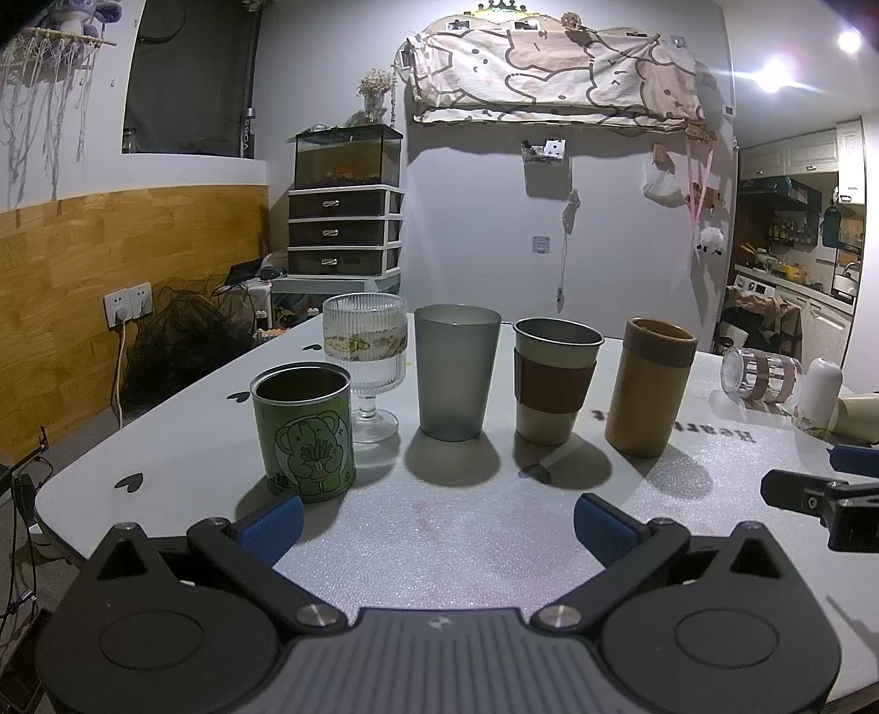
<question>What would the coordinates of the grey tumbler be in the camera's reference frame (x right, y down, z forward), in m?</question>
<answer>(0.014, -0.024, 0.345)</answer>
